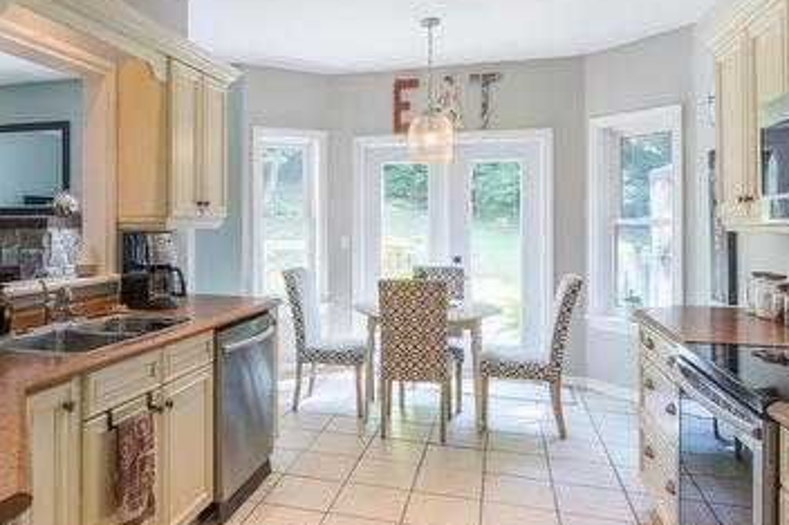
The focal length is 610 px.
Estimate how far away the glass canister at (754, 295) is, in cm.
279.7
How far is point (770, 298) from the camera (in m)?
2.660
